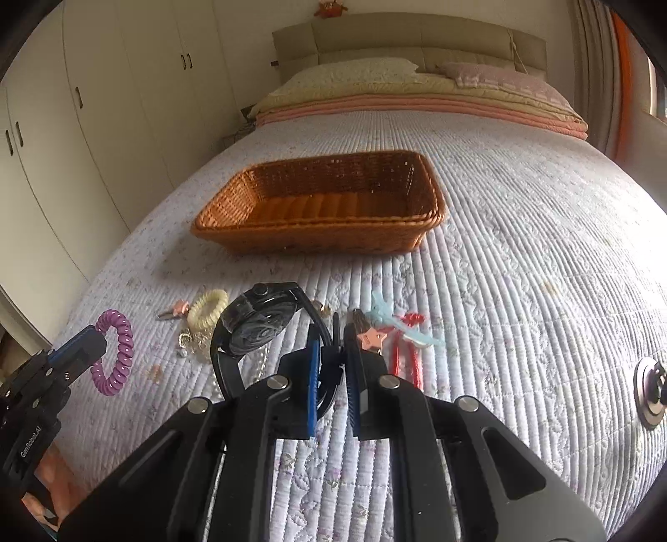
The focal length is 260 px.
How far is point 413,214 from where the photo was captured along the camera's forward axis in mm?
298

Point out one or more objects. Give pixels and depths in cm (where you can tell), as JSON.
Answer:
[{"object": "purple tie", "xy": [121, 355]}, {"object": "small chain", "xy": [192, 342]}, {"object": "empty brown wicker basket", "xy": [434, 196], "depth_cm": 23.7}, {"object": "cream spiral hair tie", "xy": [209, 309]}, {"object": "pink star clip", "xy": [371, 340], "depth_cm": 19.4}, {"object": "black wristwatch", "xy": [259, 321], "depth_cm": 11.1}]

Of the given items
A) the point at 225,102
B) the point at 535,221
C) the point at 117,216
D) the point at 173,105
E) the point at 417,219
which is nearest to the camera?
the point at 417,219

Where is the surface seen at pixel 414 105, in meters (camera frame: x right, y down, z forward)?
(0.355, -0.711, 0.897)

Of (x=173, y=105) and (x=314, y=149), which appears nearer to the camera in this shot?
(x=314, y=149)

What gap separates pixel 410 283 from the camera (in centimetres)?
24.7

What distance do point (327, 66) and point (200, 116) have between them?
0.949 meters

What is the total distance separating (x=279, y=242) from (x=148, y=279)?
0.231 m

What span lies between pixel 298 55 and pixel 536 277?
5.940ft

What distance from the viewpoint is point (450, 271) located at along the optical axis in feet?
0.813

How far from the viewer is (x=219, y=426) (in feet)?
0.206

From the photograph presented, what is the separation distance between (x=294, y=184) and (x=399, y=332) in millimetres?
285

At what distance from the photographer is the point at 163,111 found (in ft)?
3.437

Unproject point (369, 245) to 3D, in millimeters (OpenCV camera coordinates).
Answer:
(38, -26, 262)

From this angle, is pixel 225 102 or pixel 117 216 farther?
pixel 225 102

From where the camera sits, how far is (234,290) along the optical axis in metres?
0.275

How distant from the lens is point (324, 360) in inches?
4.23

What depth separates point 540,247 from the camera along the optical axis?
24.9 centimetres
